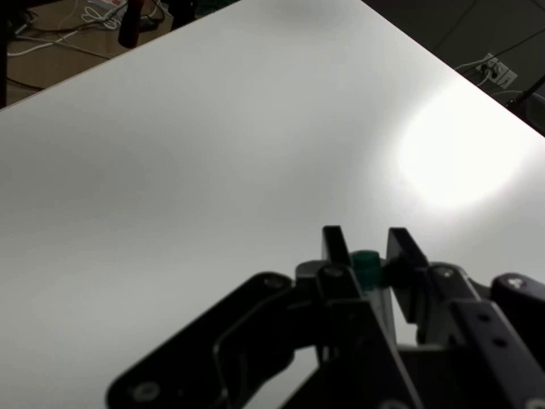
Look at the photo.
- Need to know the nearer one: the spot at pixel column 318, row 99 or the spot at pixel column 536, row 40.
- The spot at pixel column 318, row 99.
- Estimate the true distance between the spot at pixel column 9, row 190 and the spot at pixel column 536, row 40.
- 317.2 centimeters.
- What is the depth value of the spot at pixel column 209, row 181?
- 36.2 centimeters.
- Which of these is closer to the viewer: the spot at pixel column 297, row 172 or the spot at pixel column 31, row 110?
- The spot at pixel column 31, row 110.
